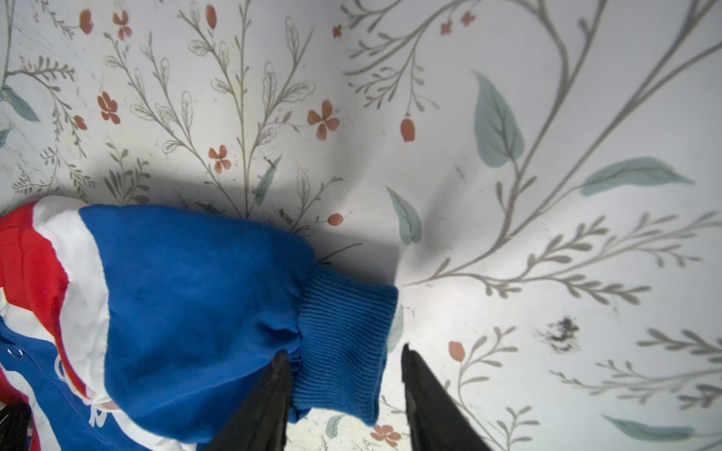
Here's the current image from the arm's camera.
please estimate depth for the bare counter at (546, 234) 3.8 in from the camera.
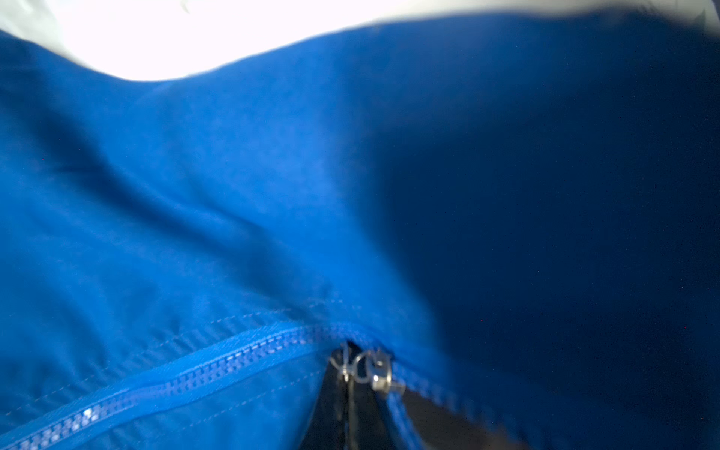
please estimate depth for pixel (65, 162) 4.1 in from the camera.
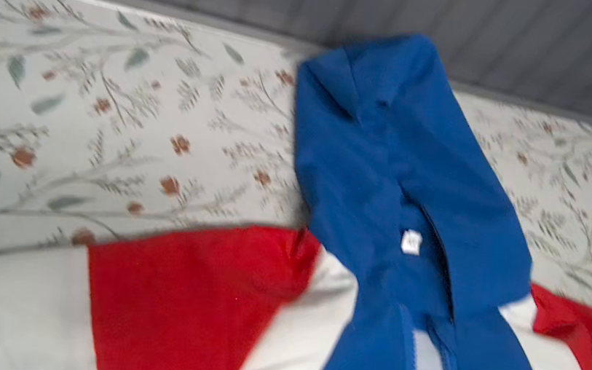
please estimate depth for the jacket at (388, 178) 17.2 in from the camera.
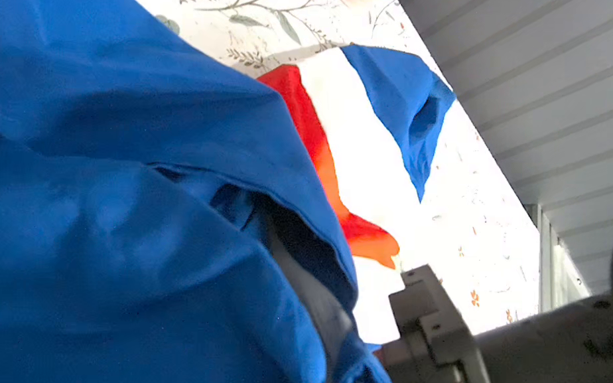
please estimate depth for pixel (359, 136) 13.5 in from the camera.
